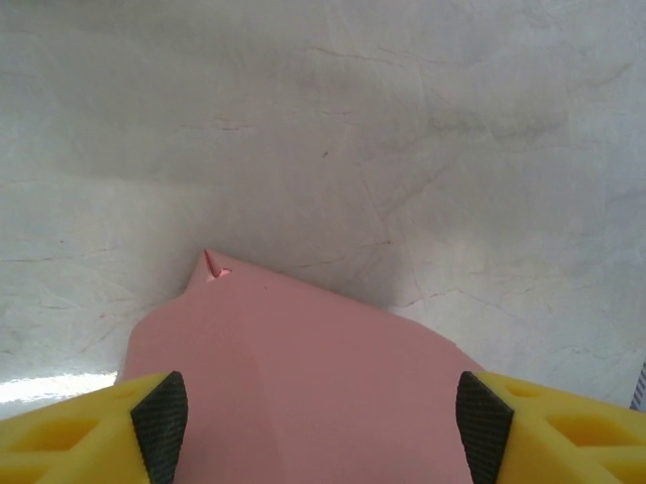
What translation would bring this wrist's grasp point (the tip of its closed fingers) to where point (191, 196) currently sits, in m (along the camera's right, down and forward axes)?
(-0.063, -0.059, 0.104)

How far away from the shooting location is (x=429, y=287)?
0.294 metres

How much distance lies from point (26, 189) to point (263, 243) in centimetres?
11.1

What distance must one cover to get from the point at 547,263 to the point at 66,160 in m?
0.378

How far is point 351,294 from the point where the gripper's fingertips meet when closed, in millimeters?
169

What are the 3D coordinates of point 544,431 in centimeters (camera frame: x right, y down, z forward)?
(3.6, 3.0, 6.2)

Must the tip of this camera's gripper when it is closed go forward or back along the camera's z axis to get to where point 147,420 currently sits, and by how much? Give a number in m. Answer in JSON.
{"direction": "back", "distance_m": 0.019}

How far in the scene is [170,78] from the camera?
0.592ft

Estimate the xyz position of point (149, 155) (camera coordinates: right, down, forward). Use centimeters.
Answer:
(-7.8, -4.1, 18.4)

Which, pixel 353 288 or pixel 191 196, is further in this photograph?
pixel 353 288

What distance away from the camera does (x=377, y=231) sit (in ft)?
0.847

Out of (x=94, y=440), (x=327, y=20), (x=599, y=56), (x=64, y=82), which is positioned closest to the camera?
(x=94, y=440)

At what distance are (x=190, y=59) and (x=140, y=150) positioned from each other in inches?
1.89

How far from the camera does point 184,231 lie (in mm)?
199

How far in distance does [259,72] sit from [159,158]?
66 mm

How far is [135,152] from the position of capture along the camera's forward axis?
18.1cm

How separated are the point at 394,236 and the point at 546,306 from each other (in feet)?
0.697

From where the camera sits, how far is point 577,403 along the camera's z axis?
0.071 metres

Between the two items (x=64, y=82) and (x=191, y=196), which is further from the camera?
(x=191, y=196)

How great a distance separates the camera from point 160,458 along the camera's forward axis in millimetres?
80

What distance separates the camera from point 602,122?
35.4cm

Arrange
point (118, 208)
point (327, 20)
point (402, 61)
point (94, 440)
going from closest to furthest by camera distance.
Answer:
1. point (94, 440)
2. point (118, 208)
3. point (327, 20)
4. point (402, 61)

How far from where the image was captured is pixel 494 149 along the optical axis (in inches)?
11.57

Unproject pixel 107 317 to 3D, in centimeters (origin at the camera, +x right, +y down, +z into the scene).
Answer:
(-10.1, 3.6, 19.0)

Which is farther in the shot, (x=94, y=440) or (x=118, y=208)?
(x=118, y=208)

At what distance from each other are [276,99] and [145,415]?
0.171 meters

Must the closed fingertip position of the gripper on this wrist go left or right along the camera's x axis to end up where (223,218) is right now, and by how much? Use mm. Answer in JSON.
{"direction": "left", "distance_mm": 50}
